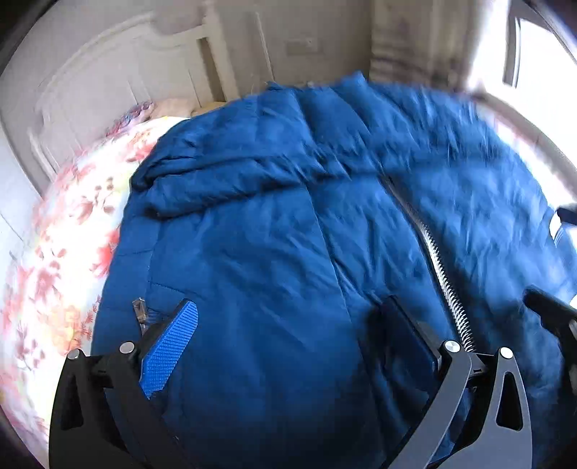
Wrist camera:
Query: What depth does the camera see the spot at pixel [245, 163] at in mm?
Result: 172 millimetres
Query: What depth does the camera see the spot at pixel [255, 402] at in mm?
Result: 86 millimetres
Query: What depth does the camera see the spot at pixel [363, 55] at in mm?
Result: 818 millimetres
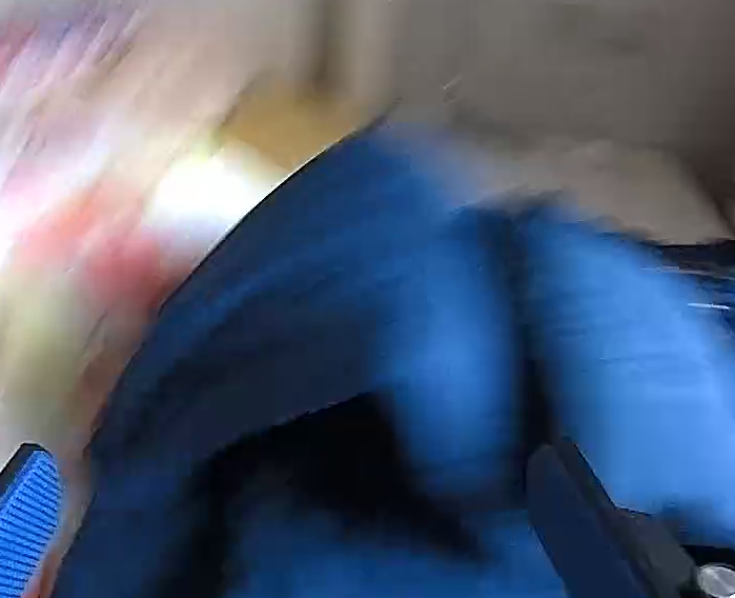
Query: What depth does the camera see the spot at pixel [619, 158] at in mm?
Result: 1020 millimetres
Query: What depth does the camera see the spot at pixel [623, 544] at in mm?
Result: 80 millimetres
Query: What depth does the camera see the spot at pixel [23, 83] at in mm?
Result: 735 millimetres
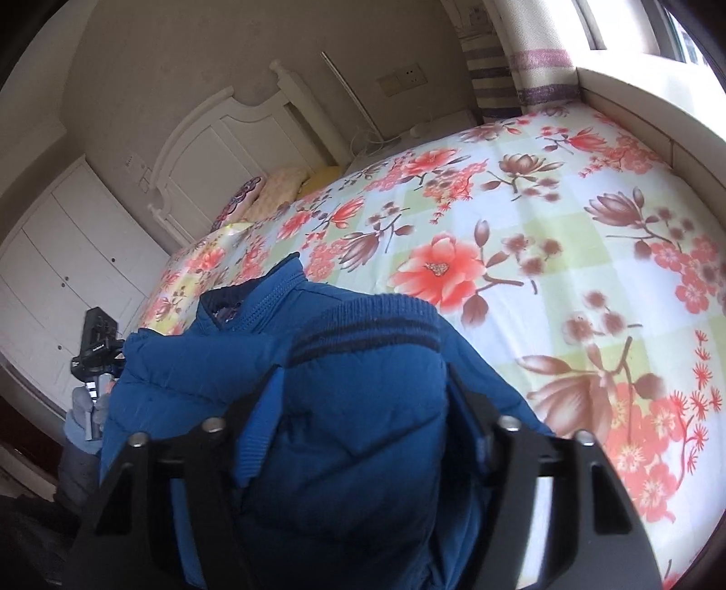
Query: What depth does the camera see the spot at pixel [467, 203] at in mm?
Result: 239 millimetres
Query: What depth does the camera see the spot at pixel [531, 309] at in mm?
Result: 145 millimetres
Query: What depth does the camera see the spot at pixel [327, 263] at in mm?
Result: 300 millimetres
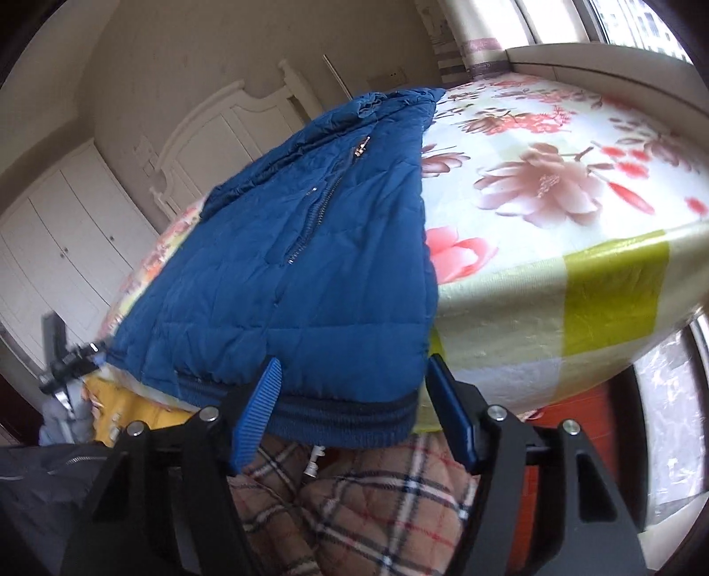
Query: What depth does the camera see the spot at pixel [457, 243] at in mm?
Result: 116 millimetres
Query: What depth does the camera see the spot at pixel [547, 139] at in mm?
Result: 138 millimetres
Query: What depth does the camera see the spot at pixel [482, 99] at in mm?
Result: 280 millimetres
